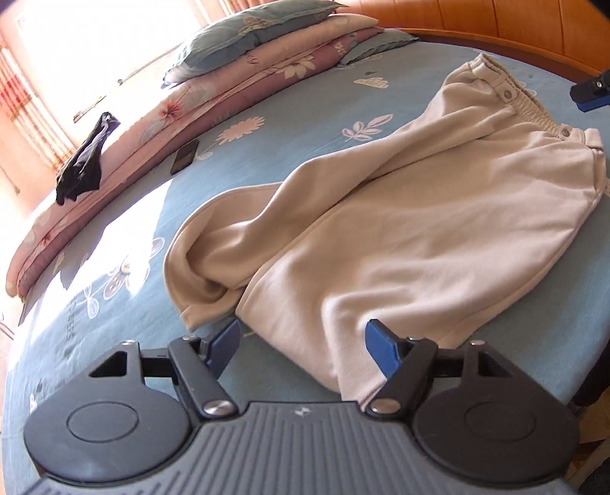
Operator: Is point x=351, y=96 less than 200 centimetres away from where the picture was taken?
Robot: yes
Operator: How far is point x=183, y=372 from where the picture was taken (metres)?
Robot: 0.074 metres
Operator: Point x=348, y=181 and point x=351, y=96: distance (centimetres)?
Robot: 43.5 centimetres
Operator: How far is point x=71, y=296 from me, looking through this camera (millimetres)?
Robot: 531 millimetres
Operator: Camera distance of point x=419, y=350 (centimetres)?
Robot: 9.3 centimetres
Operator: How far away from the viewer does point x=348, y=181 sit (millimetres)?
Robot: 342 millimetres
